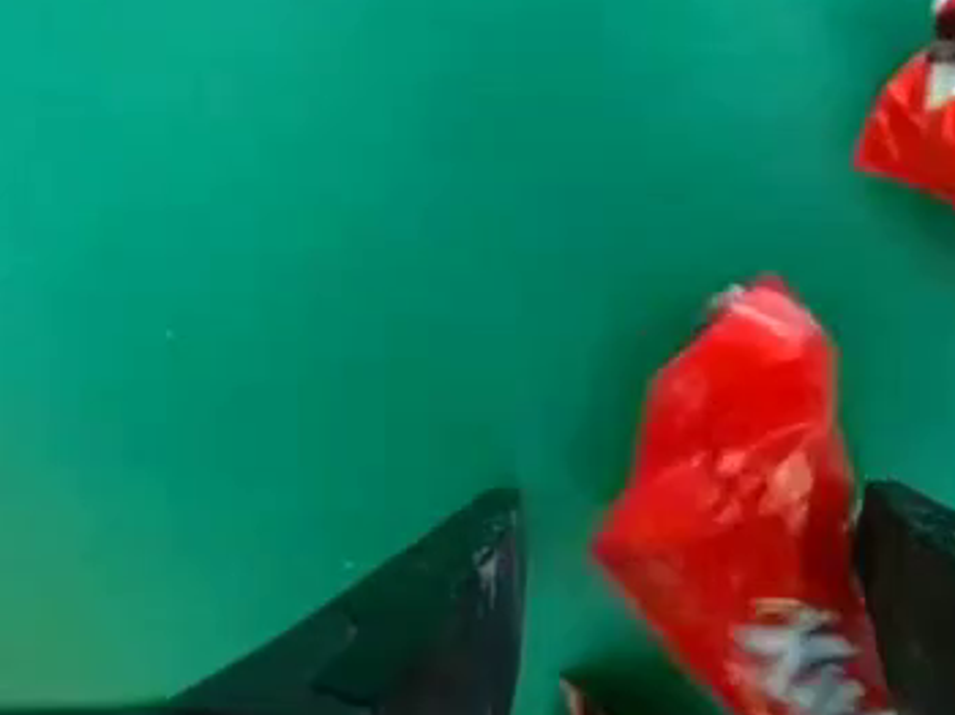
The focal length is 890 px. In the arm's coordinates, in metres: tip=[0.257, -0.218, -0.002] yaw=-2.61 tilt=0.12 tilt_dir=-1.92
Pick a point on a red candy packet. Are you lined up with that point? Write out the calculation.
Red candy packet: at (762, 555)
Where the gripper would land: (686, 536)
Offset right in the picture ≈ 0.006 m
Offset up in the picture ≈ 0.003 m
Picture right, in the arm's axes = (cos(yaw), sin(yaw)) = (cos(-2.61), sin(-2.61)) = (-0.862, -0.507)
Picture up, in the arm's axes = (-sin(yaw), cos(yaw)) = (0.507, -0.862)
Move = offset right × picture right + offset up × picture up = 0.006 × (-0.862, -0.507) + 0.003 × (0.507, -0.862) = (-0.004, -0.006) m
Goal = tip + move = (0.257, -0.218) + (-0.004, -0.006) = (0.253, -0.224) m
Distance to move = √((-0.004)² + (-0.006)²) = 0.007 m
Lined up (within 0.02 m)? 0.007 < 0.02, so yes
